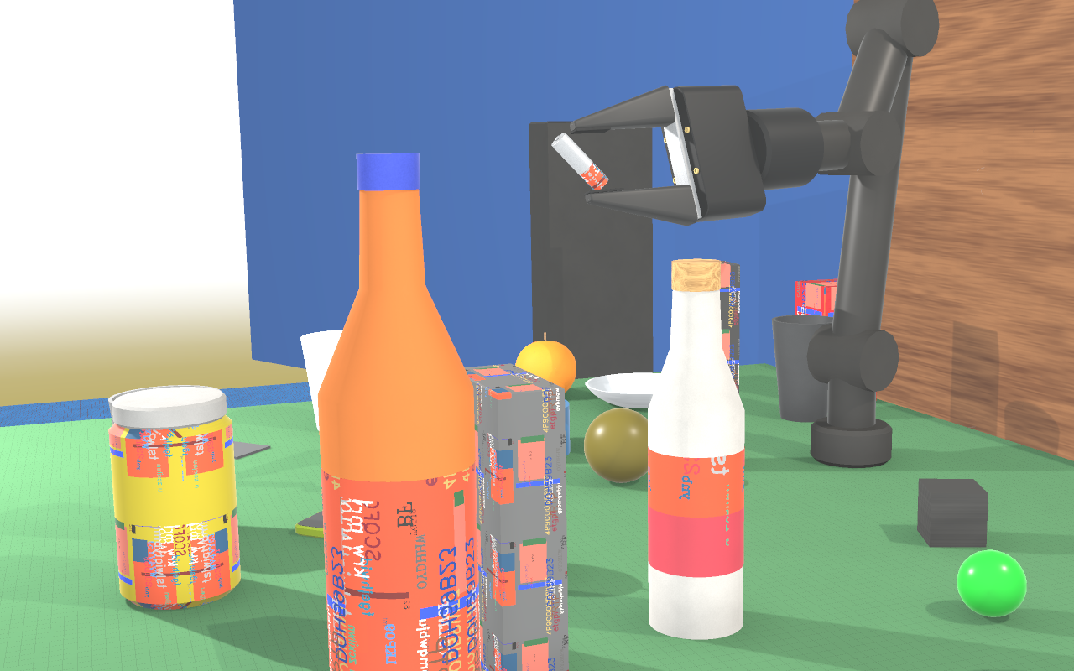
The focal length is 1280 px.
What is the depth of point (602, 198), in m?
0.97
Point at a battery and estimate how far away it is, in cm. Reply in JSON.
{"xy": [580, 161], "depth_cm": 96.9}
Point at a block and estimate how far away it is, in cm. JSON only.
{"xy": [952, 512], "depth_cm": 94.9}
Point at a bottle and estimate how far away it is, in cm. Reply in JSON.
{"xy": [696, 470], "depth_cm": 77.0}
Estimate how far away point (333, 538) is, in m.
0.61
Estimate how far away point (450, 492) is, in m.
0.61
